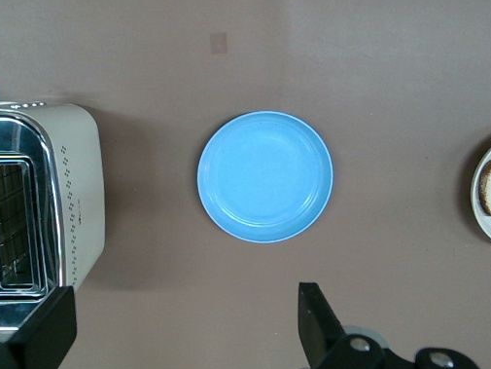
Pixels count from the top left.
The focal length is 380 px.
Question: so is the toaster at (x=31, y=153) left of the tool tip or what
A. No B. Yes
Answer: B

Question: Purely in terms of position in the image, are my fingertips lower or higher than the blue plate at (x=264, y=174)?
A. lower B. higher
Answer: A

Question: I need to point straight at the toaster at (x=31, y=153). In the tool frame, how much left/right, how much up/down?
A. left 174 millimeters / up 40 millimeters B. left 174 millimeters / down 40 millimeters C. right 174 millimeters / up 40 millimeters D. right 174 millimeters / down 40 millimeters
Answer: A

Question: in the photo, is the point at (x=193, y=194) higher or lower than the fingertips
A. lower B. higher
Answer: B

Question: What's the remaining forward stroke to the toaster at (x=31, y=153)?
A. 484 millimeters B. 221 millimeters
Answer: B

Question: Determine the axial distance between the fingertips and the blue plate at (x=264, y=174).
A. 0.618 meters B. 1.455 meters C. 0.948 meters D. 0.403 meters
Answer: D

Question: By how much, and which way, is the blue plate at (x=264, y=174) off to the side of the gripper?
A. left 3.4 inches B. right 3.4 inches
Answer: B

